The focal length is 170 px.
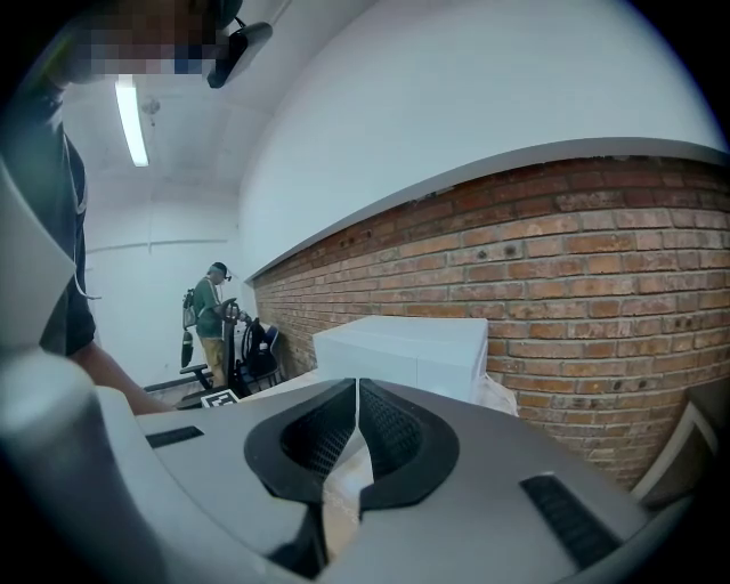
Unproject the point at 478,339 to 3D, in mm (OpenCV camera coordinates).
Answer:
(252, 102, 325)

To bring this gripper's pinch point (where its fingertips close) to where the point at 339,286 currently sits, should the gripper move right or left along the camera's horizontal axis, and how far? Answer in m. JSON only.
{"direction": "left", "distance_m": 0.122}

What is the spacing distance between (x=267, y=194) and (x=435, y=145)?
1.478 metres

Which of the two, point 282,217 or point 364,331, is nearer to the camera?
point 364,331

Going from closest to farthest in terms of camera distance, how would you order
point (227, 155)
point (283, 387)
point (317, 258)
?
1. point (283, 387)
2. point (317, 258)
3. point (227, 155)

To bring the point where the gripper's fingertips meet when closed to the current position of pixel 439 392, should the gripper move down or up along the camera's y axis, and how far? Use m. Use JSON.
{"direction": "down", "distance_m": 0.127}

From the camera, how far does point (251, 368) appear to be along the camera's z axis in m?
1.337

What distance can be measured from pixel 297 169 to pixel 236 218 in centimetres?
231.3

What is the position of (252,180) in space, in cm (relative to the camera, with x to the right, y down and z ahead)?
(-135.7, -138.8, 171.2)

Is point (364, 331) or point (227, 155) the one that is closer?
point (364, 331)

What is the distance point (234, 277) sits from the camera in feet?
7.884

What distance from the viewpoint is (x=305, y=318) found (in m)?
1.316

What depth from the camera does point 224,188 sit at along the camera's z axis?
2.217m

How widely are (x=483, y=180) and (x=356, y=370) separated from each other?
0.681 metres

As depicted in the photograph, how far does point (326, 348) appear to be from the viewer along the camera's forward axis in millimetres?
493

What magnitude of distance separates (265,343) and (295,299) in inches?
22.16

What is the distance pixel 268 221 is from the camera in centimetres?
130.9

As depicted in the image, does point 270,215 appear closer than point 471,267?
No

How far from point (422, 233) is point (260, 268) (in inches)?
62.79

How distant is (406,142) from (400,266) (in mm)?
448

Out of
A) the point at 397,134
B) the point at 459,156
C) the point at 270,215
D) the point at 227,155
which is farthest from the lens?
the point at 227,155

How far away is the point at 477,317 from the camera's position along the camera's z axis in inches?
19.67

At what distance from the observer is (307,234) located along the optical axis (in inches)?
34.82

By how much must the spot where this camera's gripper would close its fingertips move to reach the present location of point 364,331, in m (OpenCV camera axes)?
(0.014, 0.067, 0.418)

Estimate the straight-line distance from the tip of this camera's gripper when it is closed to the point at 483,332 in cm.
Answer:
39.5

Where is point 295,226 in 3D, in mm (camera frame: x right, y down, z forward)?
(-398, -399, 968)

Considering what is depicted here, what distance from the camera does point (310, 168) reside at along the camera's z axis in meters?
0.809
